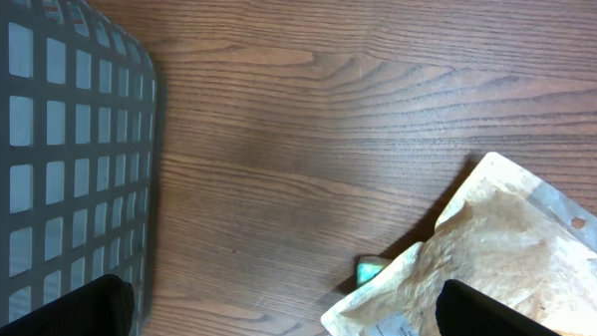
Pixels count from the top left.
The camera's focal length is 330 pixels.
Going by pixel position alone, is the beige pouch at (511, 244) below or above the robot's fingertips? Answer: above
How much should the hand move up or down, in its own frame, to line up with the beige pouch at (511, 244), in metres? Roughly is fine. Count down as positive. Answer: 0.07
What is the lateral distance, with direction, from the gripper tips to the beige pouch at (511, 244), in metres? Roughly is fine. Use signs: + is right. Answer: 0.17
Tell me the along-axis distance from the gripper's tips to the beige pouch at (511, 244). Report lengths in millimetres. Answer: 120
